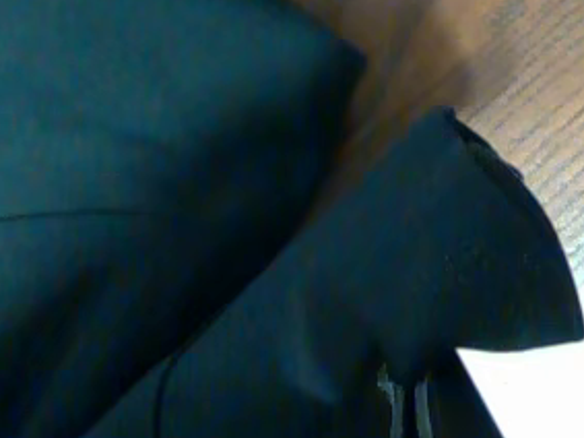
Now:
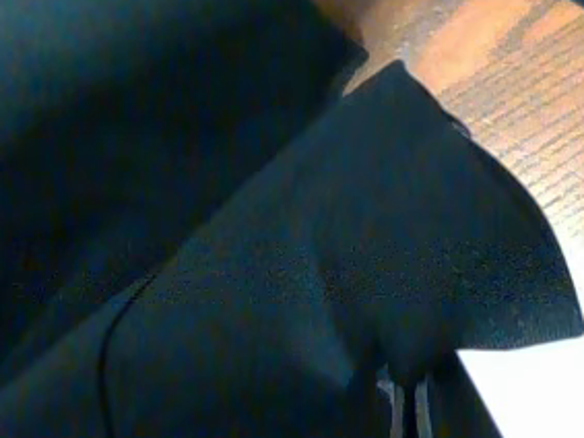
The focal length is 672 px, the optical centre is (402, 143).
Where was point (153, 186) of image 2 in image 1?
[158, 214]
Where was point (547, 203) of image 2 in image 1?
out of view
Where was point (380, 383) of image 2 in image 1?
on the gripper
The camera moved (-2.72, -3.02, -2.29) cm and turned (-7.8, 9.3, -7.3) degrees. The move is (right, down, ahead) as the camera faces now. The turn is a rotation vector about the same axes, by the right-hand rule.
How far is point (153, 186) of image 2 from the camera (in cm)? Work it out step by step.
Same point in image 1: (158, 214)
Lens distortion: small
Corrected for the turn = (158, 214) rotated by (7.8, -9.3, 7.3) degrees = (25, 83)
Disparity in x = 25 - 153 = -128 px
Pixels from centre = 25 - 402 = -377 px
Depth = (focal length * move right - pixels from centre * move ahead) / disparity = (672 * (-2.72) - (-377) * (-2.29)) / (-128) = (-1827.84 - 863.33) / (-128) = -2691.17 / (-128) = 21.0 cm
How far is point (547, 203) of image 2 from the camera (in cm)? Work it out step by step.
Same point in image 1: out of view, so can't triangulate
Depth by eye ~ 22.7 cm
